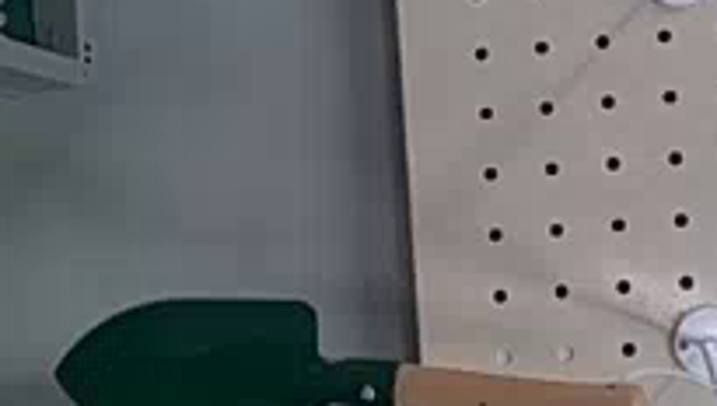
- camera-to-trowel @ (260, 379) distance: 0.280 metres.
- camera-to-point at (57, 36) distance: 0.310 metres.
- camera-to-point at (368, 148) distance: 0.401 metres.
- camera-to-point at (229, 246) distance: 0.420 metres.
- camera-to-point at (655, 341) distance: 0.335 metres.
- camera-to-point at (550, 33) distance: 0.351 metres.
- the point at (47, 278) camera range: 0.446 metres.
